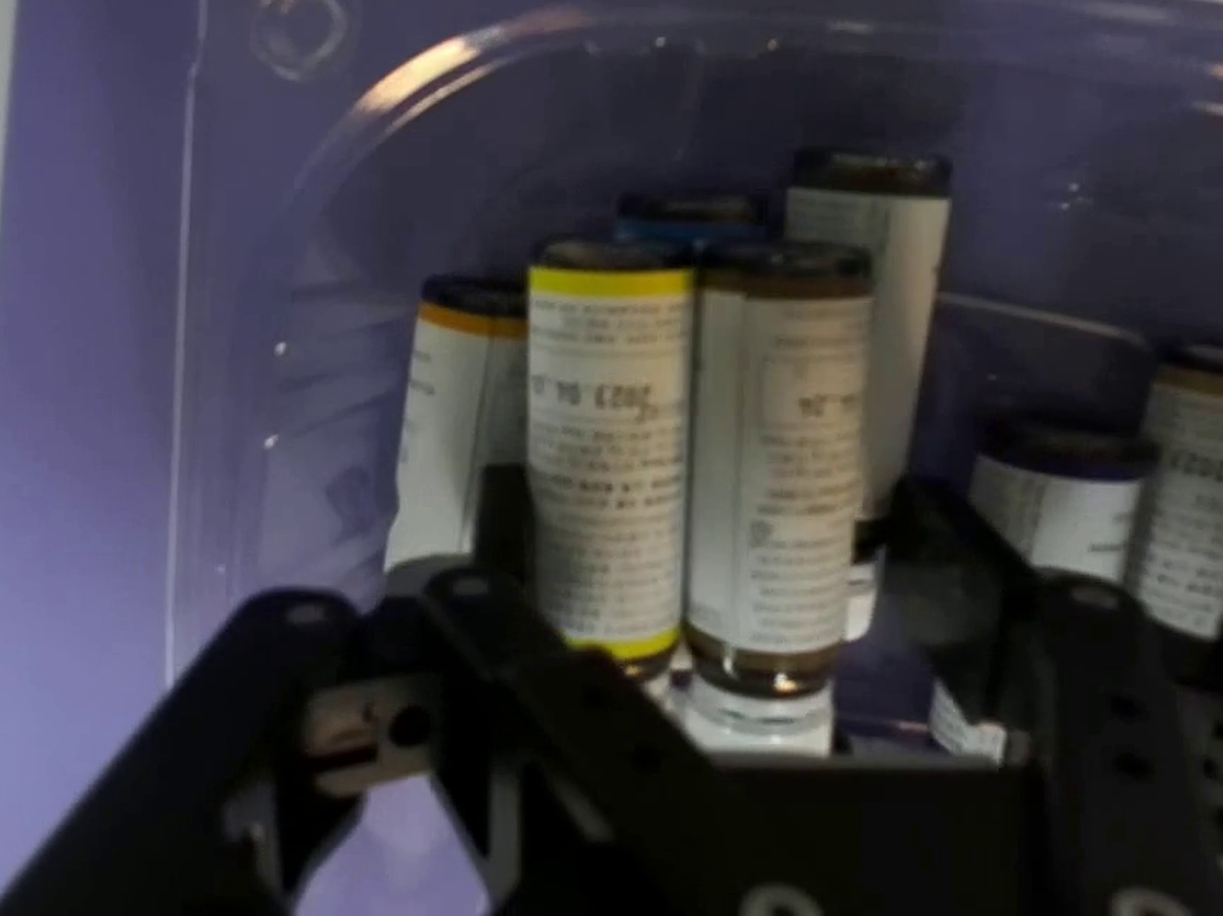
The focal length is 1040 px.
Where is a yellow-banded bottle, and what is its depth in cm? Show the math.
Pixel: (607, 462)
Endpoints: (528, 456), (687, 461)
Span in pixels = sqrt((687 - 528)**2 + (461 - 456)**2) = 159 px
Actual span ~ 2.3 cm
Distance = focal length * actual span / span in pixels = 1040 * 2.3 / 159 = 15.0 cm
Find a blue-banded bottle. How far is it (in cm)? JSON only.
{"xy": [686, 232], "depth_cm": 15.8}
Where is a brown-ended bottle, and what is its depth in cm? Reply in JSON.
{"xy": [777, 520], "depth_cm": 14.7}
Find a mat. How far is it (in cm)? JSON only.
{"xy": [74, 321], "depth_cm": 20.3}
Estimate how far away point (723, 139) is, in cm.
17.7
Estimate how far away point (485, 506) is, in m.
0.147
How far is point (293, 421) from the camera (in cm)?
20.0
